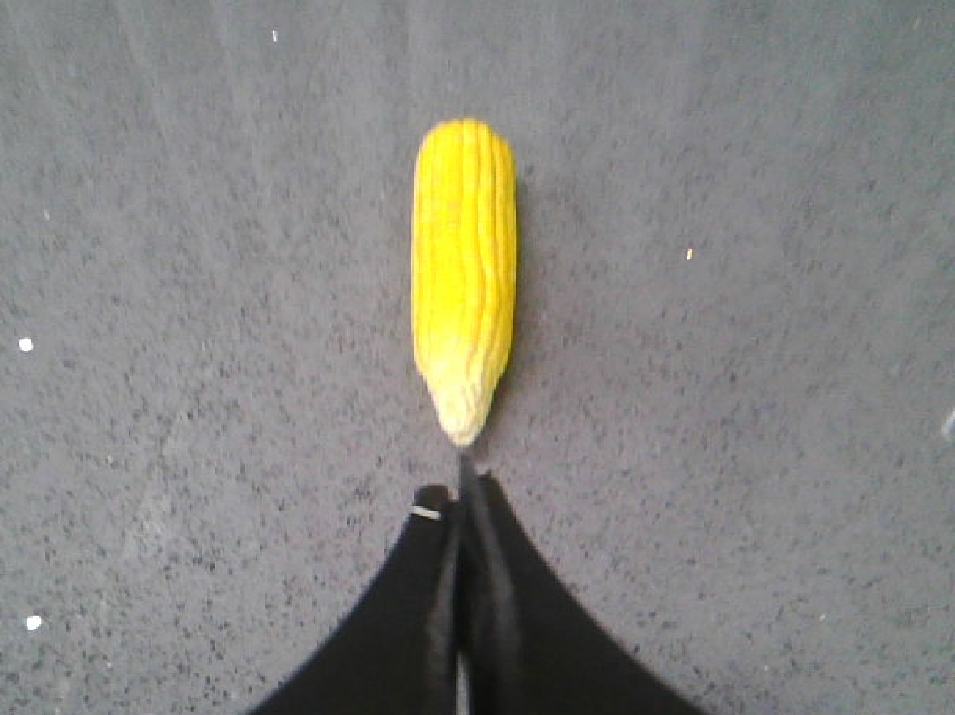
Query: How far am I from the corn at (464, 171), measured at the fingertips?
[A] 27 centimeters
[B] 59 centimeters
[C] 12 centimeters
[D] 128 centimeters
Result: A
